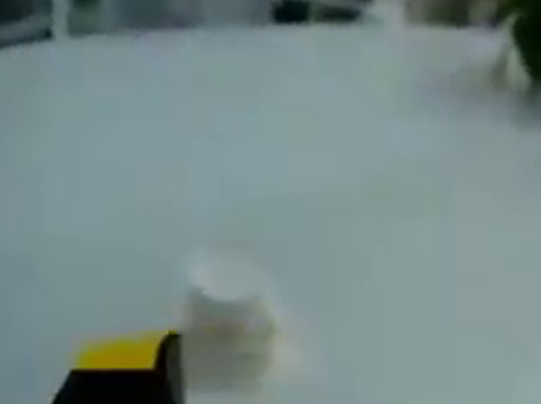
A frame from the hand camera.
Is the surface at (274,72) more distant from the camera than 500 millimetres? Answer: Yes.
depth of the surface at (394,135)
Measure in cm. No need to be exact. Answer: 61 centimetres.
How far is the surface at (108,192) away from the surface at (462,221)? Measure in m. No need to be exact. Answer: 0.38 metres.
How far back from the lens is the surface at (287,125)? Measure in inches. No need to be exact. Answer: 24 inches.
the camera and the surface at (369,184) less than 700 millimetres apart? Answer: Yes.
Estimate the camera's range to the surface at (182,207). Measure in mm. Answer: 456 millimetres.
